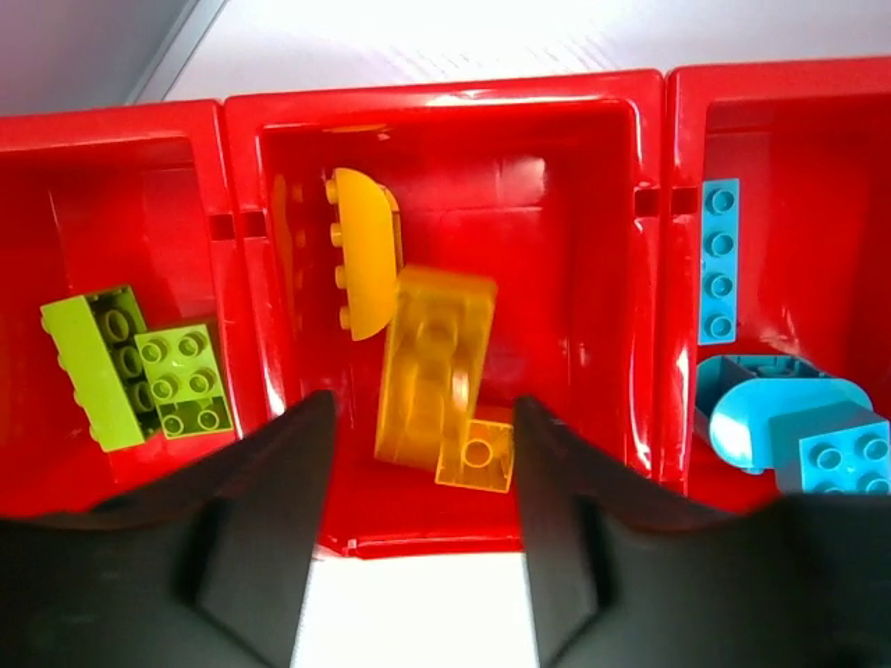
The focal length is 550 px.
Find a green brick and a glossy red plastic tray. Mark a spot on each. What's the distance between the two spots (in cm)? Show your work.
Green brick: pixel (91, 327), depth ~ 20.7 cm
Glossy red plastic tray: pixel (116, 194), depth ~ 22.5 cm
Difference in the image plane ~ 5.6 cm
Depth difference = 22.5 - 20.7 = 1.8 cm
Straight-line distance = sqrt(difference in the image plane**2 + depth difference**2) = sqrt(5.6**2 + 1.8**2) = 5.9 cm
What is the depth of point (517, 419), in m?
0.137
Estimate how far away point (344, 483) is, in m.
0.236
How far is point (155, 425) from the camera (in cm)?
22.9
